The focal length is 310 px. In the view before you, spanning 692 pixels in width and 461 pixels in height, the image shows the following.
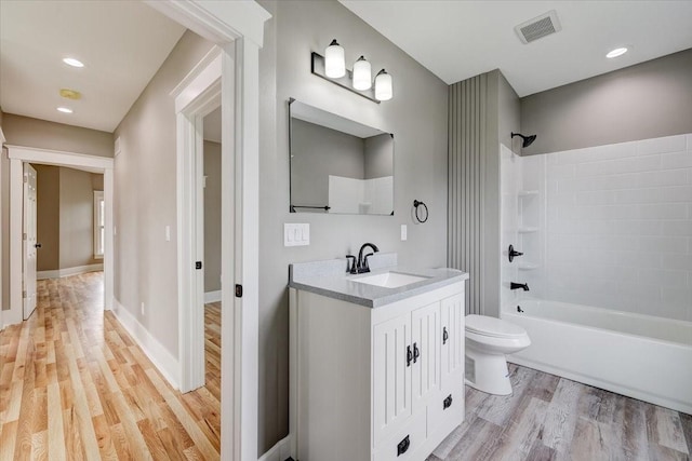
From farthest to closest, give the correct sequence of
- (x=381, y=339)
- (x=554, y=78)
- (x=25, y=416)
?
1. (x=554, y=78)
2. (x=25, y=416)
3. (x=381, y=339)

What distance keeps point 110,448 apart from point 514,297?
331 cm

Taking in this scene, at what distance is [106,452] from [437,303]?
75.2 inches

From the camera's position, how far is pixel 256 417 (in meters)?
1.45

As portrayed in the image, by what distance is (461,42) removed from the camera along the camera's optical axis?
2.30 metres

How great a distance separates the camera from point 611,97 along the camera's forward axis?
111 inches

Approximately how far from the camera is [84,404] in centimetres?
204

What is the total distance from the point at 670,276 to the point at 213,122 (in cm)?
484

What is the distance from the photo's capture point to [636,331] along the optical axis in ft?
8.72

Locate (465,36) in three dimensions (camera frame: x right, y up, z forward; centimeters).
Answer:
(86, 141, 222)

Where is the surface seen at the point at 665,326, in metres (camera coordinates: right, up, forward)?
(2.65, -0.80, 2.55)

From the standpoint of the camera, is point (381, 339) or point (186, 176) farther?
point (186, 176)

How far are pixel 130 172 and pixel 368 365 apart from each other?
11.4 ft

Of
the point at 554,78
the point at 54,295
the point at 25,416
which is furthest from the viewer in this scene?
the point at 54,295

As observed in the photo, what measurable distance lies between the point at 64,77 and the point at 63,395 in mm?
2683

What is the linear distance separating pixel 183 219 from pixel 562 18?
2.91 m

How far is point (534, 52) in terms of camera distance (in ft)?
8.04

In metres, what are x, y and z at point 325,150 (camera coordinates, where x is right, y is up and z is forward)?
(-0.12, 0.48, 1.85)

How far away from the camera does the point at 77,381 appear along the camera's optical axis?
2.32 m

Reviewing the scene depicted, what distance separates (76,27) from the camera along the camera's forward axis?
6.84 ft

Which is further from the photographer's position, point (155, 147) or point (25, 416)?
point (155, 147)

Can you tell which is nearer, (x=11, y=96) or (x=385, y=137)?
(x=385, y=137)

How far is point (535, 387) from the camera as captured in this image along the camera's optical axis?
7.62 feet
